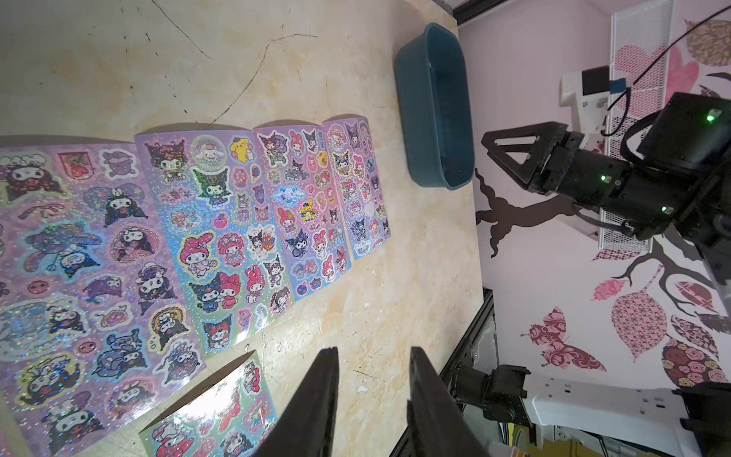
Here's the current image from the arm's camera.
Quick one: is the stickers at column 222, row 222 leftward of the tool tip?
Yes

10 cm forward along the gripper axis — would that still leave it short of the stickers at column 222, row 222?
Yes

